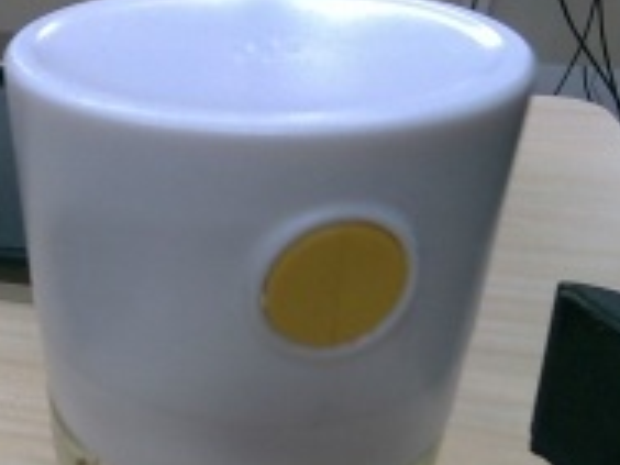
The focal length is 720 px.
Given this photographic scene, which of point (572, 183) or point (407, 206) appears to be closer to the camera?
point (407, 206)

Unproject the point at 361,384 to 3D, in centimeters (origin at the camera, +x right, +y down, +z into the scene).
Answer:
(0.5, 1.6, 7.9)

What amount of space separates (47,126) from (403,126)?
0.034 m

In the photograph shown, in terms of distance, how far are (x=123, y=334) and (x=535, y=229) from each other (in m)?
0.278

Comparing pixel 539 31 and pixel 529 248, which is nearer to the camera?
pixel 529 248

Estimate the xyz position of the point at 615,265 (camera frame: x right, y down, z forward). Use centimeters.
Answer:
(11.6, 1.4, 30.8)

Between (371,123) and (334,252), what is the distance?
0.48 inches

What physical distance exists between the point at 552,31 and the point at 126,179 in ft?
5.390

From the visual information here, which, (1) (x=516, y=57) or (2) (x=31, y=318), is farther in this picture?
(2) (x=31, y=318)

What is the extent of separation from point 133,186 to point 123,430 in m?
0.033

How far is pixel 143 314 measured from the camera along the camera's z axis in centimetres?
7.2

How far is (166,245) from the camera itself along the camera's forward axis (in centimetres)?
6.7

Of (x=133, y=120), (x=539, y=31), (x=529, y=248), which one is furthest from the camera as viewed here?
(x=539, y=31)

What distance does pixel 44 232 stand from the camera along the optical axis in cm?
7.6

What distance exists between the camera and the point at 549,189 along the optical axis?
1.195 feet

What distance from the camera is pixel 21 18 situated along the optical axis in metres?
1.602

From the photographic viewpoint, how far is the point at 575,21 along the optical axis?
1566 millimetres

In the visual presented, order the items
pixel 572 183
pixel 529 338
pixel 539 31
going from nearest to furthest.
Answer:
pixel 529 338, pixel 572 183, pixel 539 31

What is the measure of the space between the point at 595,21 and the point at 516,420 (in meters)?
1.498

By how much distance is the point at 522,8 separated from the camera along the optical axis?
1.564 m

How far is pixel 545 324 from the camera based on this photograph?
268 mm

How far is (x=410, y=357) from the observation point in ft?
0.267

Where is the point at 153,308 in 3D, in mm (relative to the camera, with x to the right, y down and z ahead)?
(-16, 8, 71)
